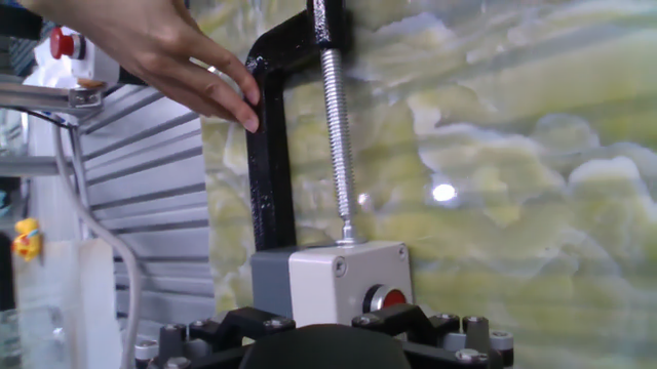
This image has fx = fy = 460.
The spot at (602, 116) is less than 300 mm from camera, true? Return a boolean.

True

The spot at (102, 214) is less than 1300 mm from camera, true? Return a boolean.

True

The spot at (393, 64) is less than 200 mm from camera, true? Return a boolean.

False

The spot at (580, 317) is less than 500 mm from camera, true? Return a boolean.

True

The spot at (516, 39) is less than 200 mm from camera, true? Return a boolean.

False

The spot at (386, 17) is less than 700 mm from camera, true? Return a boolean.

True

